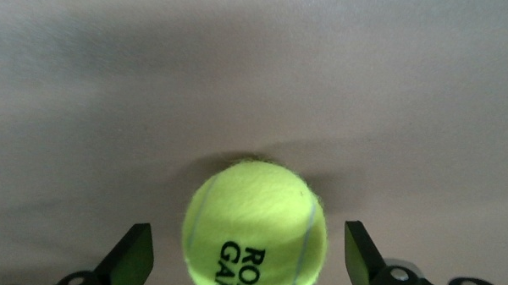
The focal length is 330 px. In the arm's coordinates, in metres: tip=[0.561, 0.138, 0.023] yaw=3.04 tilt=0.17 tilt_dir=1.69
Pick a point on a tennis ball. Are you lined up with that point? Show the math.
Tennis ball: pixel (254, 228)
Going straight down, the gripper lands at: (248, 228)
Error right in the picture ≈ 0.004 m
Error up in the picture ≈ 0.020 m
Picture right, in the arm's axes = (cos(yaw), sin(yaw)) = (cos(3.04), sin(3.04)) = (-0.995, 0.101)
Picture up, in the arm's axes = (-sin(yaw), cos(yaw)) = (-0.101, -0.995)
Move = error right × picture right + error up × picture up = 0.004 × (-0.995, 0.101) + 0.020 × (-0.101, -0.995) = (-0.006, -0.019) m
Goal = tip + move = (0.561, 0.138) + (-0.006, -0.019) = (0.555, 0.119) m
Length of the move = √((-0.006)² + (-0.019)²) = 0.01992 m
Lined up (within 0.02 m)? 0.01992 < 0.02, so yes
